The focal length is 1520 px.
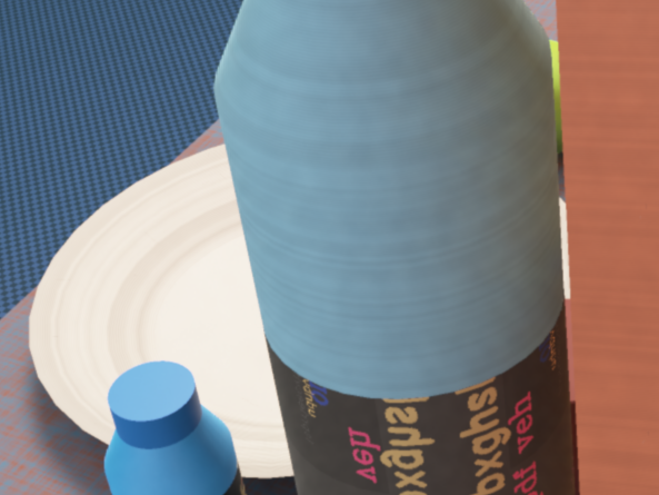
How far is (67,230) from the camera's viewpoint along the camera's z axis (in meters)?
2.293

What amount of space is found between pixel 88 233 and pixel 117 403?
8.92 inches

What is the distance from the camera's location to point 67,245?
717 millimetres

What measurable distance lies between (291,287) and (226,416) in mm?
245

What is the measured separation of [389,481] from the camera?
427 millimetres

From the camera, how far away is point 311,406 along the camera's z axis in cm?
42.5

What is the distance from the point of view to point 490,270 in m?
0.388

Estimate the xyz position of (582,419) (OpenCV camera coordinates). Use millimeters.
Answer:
(55, 38, 331)

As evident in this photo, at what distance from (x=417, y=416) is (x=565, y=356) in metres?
0.055

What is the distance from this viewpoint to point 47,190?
2.389 metres

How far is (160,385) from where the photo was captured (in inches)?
20.28

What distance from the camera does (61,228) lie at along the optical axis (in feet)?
7.546

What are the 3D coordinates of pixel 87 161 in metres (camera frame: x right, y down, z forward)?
(-0.387, -0.137, 2.442)

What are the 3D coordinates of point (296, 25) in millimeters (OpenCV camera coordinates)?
(-8, -53, 362)

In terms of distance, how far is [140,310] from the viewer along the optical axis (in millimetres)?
697
